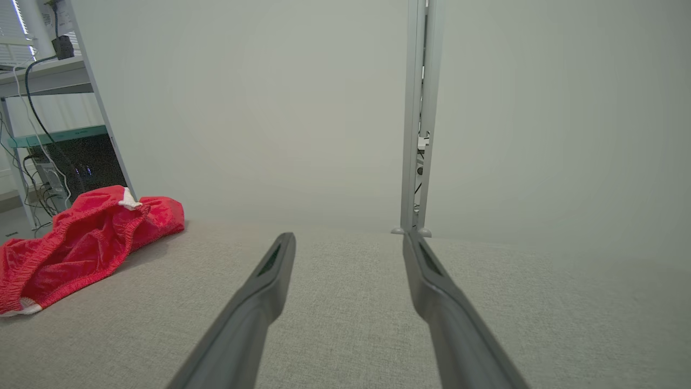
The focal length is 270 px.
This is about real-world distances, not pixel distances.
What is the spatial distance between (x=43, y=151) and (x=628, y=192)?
189.8 centimetres

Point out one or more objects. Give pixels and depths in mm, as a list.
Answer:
- garment (69, 248): 333 mm

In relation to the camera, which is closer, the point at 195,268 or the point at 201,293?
the point at 201,293

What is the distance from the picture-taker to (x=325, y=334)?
0.25m

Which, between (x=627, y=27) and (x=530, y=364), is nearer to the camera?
(x=530, y=364)

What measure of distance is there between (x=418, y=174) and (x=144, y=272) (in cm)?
58.1

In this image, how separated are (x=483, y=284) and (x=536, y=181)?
0.41 metres

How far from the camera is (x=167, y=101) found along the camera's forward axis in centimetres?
76.5

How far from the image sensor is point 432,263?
8.9cm

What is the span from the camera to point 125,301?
318 millimetres

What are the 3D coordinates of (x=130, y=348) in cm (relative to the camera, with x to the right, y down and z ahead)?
(-20.6, 15.2, 25.2)

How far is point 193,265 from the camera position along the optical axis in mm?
386

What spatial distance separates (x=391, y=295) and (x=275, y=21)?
62.9 cm

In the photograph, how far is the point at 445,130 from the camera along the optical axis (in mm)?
609

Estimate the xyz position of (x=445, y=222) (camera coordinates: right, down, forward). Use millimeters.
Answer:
(266, 77, 691)

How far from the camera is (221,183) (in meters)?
0.83

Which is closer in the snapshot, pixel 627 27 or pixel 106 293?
pixel 106 293

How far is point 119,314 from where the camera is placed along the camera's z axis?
29.8 centimetres
